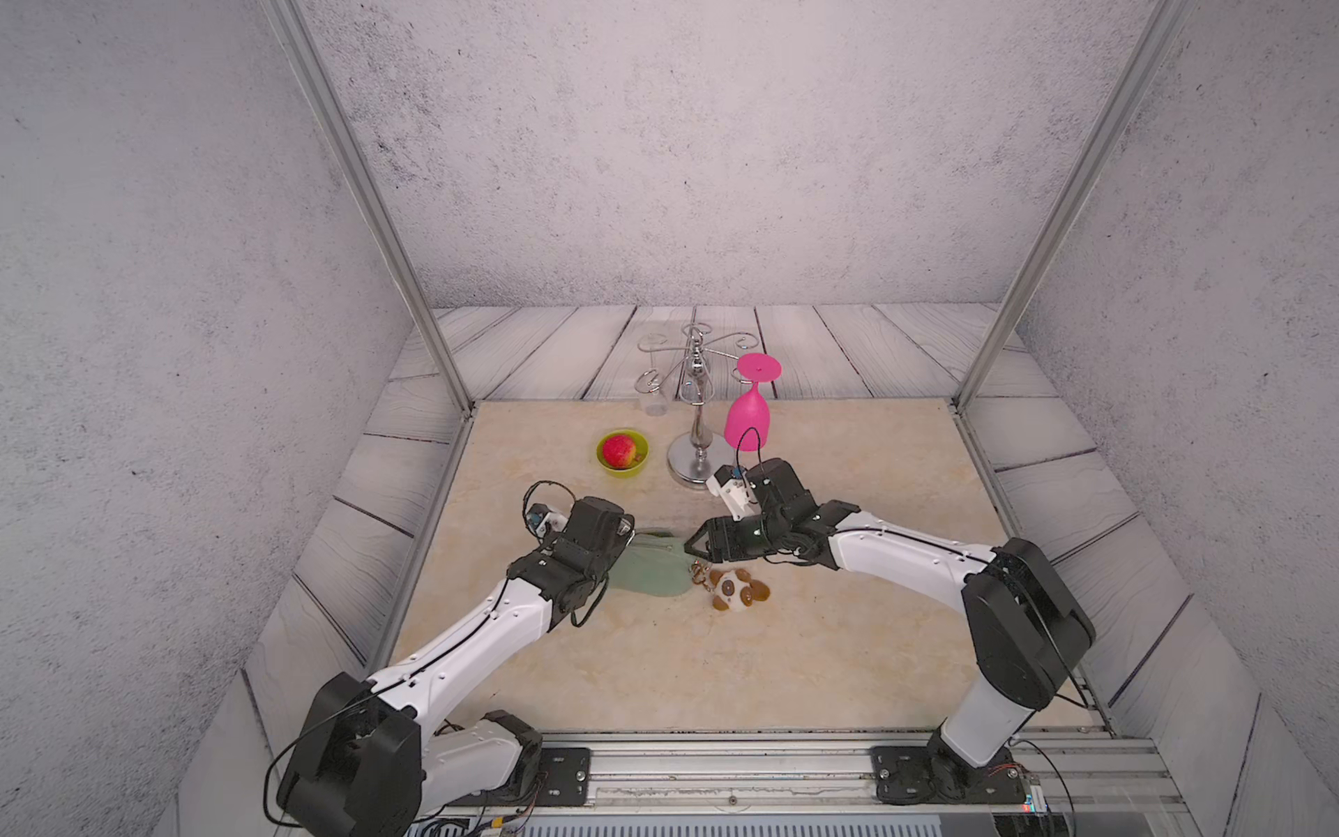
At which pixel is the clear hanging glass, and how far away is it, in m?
(655, 397), 1.063 m
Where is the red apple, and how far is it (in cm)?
(618, 450), 106.8 cm
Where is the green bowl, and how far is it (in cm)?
(641, 446), 109.9 cm
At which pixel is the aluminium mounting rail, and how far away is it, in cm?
(757, 784), 74.8 cm
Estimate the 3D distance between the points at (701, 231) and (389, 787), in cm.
89.0
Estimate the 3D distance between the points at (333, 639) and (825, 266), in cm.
105.7
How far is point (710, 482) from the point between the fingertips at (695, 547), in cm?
11.3
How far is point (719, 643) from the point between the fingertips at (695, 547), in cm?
16.9
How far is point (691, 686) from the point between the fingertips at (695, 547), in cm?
21.6
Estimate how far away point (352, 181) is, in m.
0.86
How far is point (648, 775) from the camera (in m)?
0.76
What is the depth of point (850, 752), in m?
0.78
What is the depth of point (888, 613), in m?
0.91
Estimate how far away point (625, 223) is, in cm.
95.5
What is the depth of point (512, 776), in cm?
63.8
